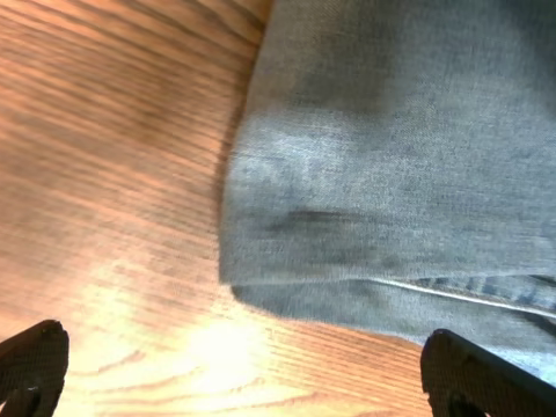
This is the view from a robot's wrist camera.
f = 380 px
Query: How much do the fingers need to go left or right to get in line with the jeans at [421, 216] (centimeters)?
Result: The horizontal offset in the image from the tool tip to the jeans at [421, 216] is 8 centimeters to the right.
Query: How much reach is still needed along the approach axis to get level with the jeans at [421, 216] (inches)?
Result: Depth-wise, along the approach, the jeans at [421, 216] lies in front of the fingers by 3 inches.
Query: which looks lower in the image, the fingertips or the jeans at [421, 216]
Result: The fingertips are lower in the image.
